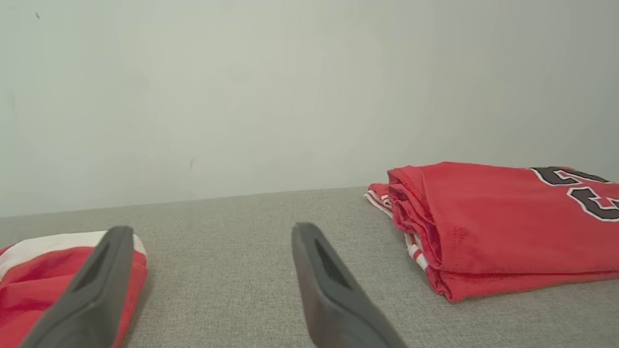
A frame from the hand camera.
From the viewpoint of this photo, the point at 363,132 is 0.66 metres away.
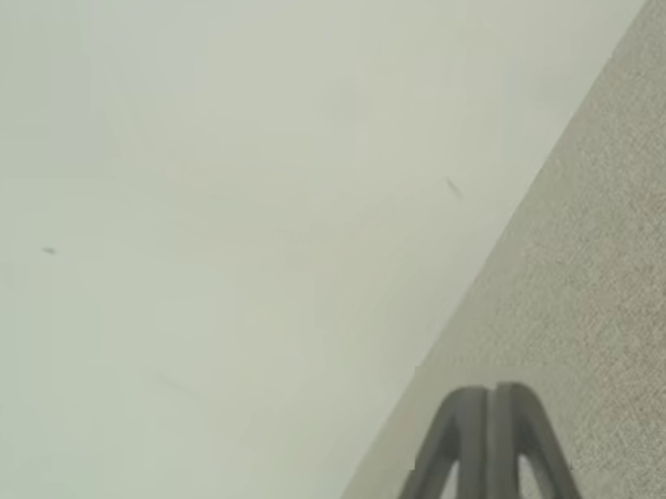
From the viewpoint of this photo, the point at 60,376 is 0.72 metres away.
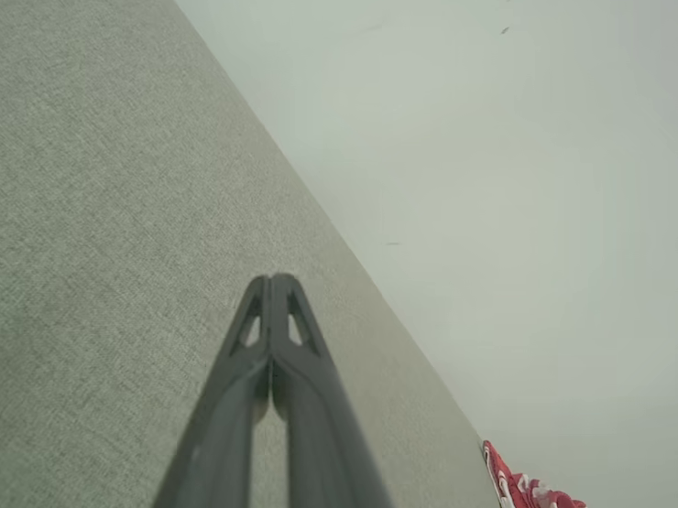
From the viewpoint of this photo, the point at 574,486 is 1.00 metres away.
